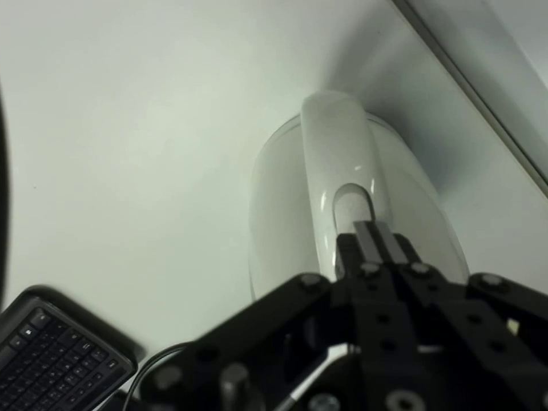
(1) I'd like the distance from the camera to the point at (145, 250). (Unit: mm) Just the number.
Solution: 459
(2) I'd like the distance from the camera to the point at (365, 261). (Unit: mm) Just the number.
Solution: 137
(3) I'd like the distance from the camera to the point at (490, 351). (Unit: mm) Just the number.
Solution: 86
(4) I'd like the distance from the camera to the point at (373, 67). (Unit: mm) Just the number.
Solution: 362
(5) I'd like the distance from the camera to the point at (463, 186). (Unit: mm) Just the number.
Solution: 401
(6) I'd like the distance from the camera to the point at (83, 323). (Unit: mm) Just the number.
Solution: 488
